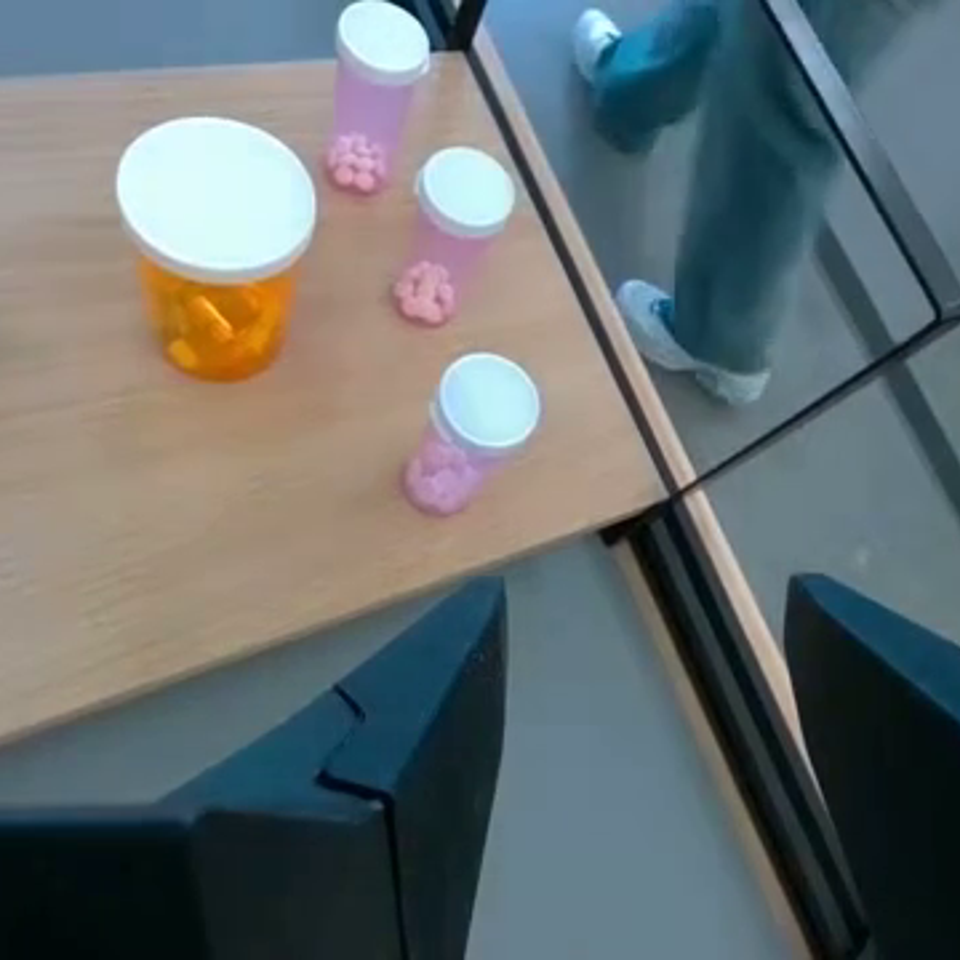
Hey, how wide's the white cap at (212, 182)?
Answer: The white cap at (212, 182) has a width of 4.4 cm.
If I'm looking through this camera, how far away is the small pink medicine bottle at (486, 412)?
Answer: The small pink medicine bottle at (486, 412) lies at roughly 22.0 cm from the camera.
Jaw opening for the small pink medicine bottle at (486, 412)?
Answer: The physical width of the small pink medicine bottle at (486, 412) comes out to 2.2 cm.
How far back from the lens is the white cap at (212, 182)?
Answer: The depth of the white cap at (212, 182) is 20.9 cm.
